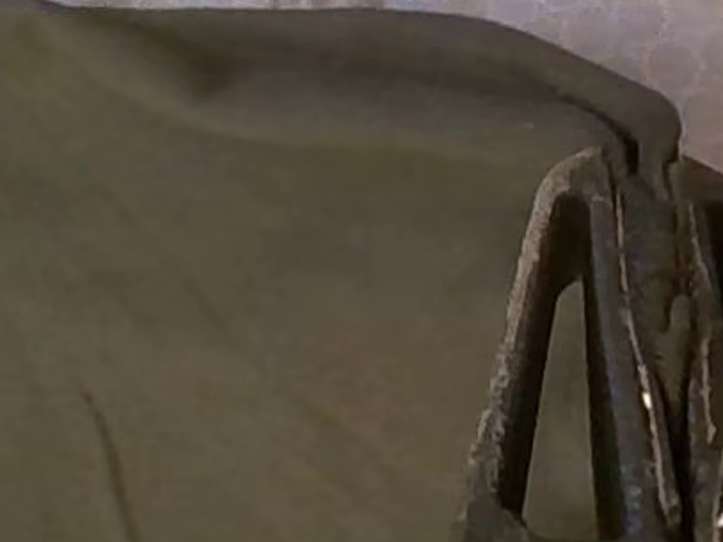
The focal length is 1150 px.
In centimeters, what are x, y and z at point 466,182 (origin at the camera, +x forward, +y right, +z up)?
(17.2, 1.6, 1.3)

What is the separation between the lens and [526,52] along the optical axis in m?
0.173

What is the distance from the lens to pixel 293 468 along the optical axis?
19.8 centimetres

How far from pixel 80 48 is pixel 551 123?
8.1 cm

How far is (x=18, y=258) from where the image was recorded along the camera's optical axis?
0.215 meters

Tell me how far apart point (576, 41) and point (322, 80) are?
40 mm

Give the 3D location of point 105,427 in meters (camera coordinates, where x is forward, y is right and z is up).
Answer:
(0.214, -0.044, -0.027)

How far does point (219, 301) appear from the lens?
0.198m

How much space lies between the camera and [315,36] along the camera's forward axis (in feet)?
0.611

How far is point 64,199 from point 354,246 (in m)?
0.056

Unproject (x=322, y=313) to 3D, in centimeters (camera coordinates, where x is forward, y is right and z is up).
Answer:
(18.9, -0.6, -0.7)

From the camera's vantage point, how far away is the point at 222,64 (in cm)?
18.9

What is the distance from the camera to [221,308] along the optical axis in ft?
0.651

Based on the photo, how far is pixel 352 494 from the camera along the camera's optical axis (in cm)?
19.4

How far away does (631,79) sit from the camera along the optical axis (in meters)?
0.174

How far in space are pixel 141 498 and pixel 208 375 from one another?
28mm
